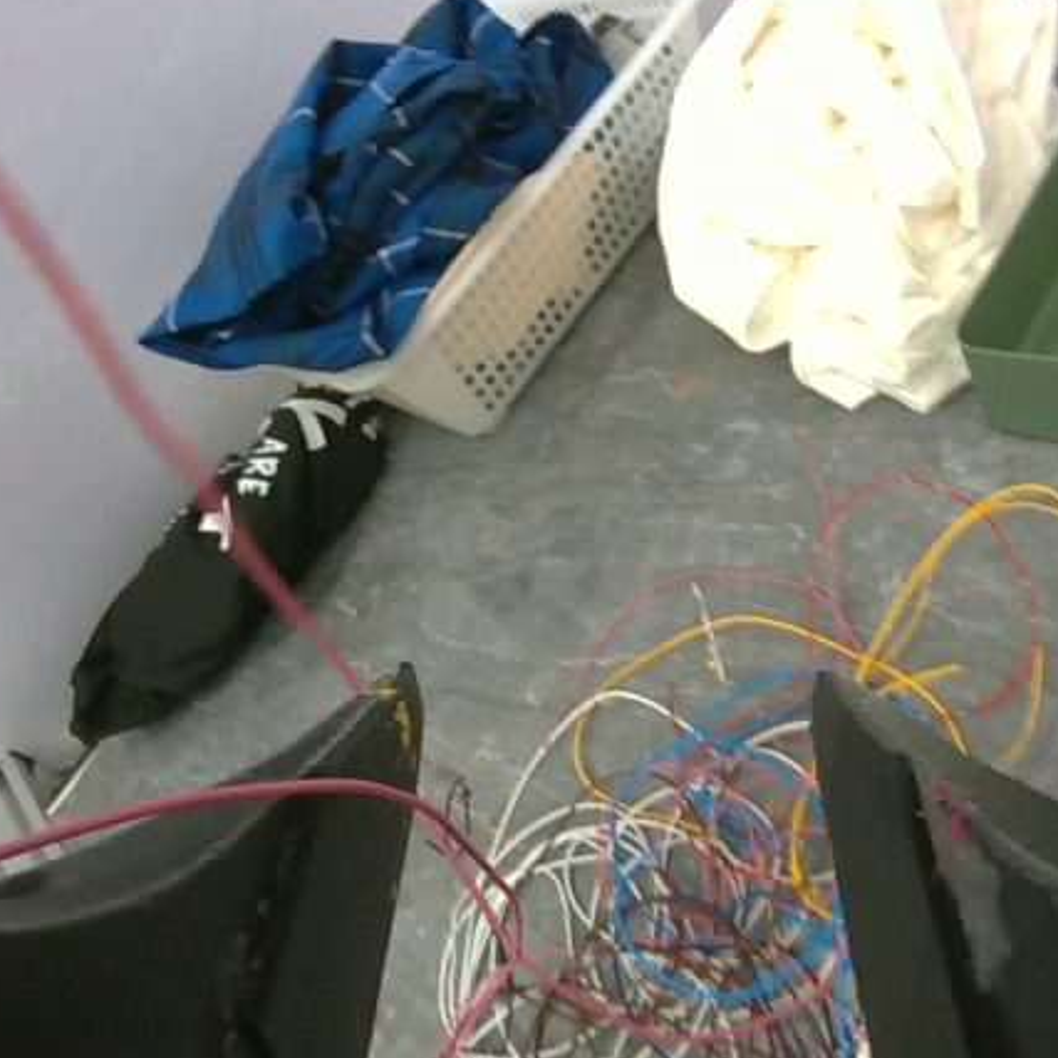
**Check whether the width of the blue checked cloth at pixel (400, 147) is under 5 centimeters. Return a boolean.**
false

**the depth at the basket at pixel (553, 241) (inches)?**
22.6 inches

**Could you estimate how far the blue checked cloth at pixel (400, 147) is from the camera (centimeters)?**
50.6 centimeters

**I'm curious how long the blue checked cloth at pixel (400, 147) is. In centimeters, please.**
26.9 centimeters

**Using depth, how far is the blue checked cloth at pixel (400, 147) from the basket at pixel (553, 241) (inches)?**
4.1 inches

